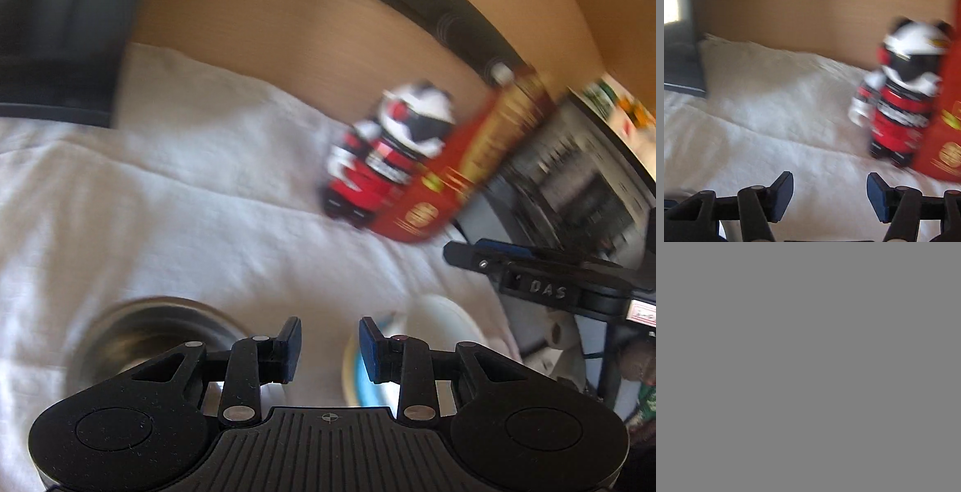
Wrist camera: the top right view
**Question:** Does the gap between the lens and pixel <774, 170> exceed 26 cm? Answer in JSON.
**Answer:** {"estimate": true}

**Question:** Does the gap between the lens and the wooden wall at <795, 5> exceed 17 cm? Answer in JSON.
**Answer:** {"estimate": true}

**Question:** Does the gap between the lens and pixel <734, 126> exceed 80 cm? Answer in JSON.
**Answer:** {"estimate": false}

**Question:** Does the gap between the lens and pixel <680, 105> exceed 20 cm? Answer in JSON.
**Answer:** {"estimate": true}

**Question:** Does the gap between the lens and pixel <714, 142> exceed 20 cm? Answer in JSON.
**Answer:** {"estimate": true}

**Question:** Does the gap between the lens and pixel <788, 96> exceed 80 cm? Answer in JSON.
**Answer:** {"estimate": false}

